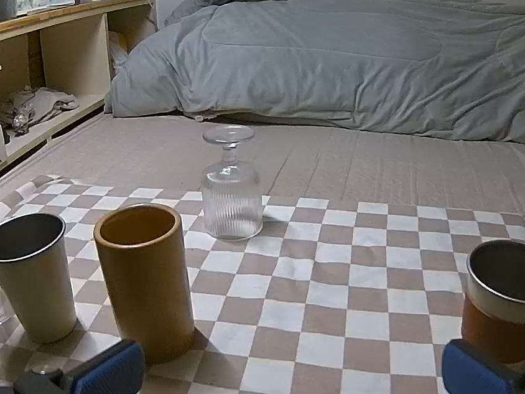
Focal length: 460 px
(1) Give me a length estimate for the brown wooden cup near (163, 297). (in inches)
Solution: 5.3 in
(2) Tell me: the brown wooden cup near (163, 297) or the checkered cloth near (326, 320), which is nearer the camera?
Solution: the brown wooden cup
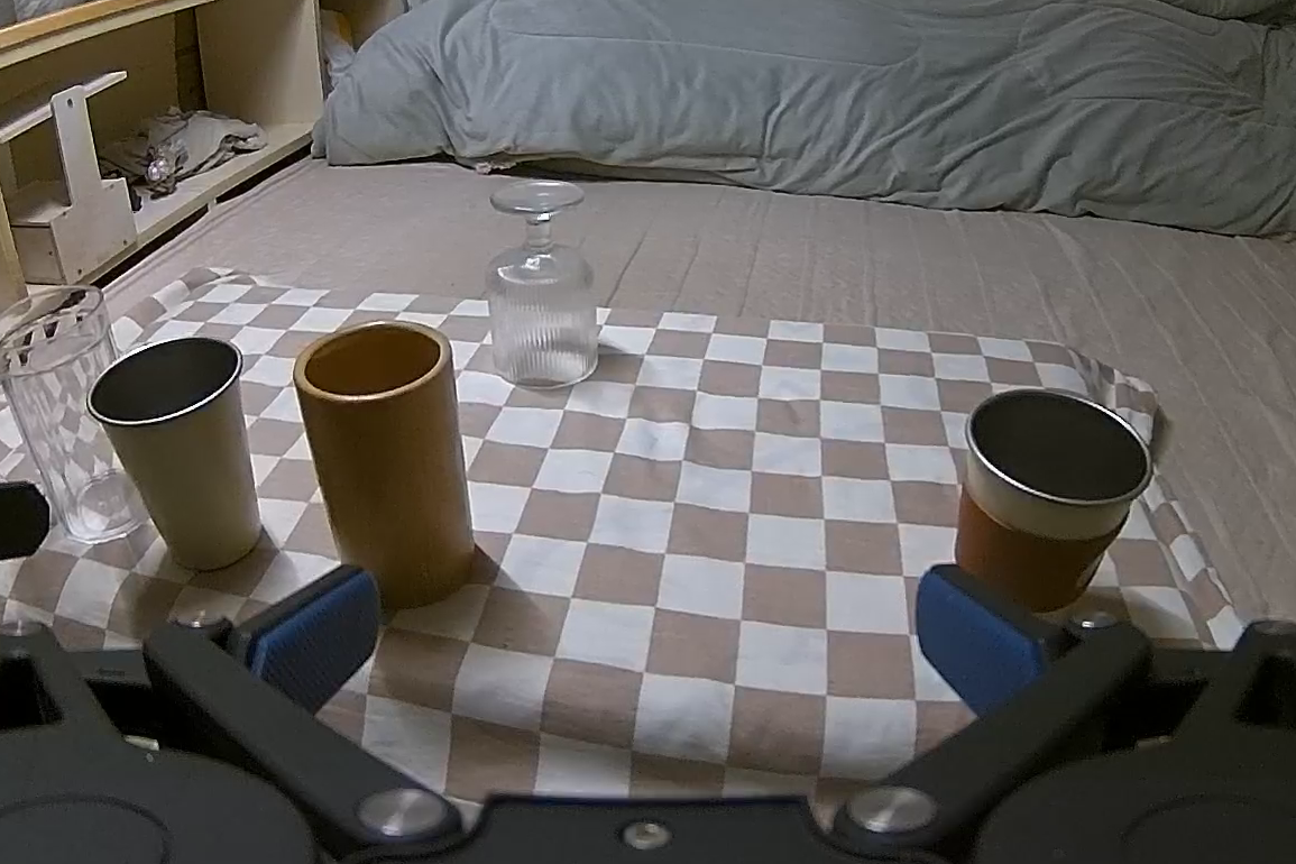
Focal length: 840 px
(3) Tell me: the brown wooden cup near (384, 520) or the checkered cloth near (707, 530), which is nearer the camera?
Solution: the brown wooden cup
